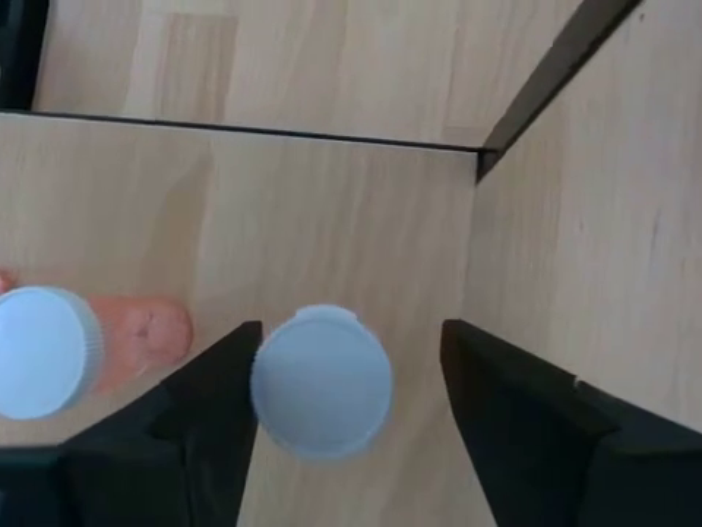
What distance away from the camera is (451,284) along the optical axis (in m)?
0.146

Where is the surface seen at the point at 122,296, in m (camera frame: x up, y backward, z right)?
(-0.011, -0.153, -0.076)

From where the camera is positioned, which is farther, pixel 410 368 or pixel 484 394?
pixel 410 368

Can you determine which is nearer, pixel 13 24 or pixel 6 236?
pixel 6 236

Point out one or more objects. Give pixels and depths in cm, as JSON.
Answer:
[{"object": "white cap", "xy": [322, 384], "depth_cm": 8.0}]

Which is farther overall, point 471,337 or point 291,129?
point 291,129

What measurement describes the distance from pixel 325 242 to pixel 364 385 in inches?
2.96

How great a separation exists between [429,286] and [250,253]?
57mm

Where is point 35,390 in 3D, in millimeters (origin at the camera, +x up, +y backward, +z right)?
(-25, -89, -63)

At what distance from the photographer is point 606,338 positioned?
184 millimetres

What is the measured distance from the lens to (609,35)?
7.0cm

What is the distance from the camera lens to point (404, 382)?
0.145 meters

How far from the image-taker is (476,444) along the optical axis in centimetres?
9.4

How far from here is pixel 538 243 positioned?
7.43 inches

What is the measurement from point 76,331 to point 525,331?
0.155 meters

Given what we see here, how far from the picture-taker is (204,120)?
0.669ft

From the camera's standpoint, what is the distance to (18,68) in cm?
20.5

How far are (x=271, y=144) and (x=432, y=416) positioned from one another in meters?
0.099
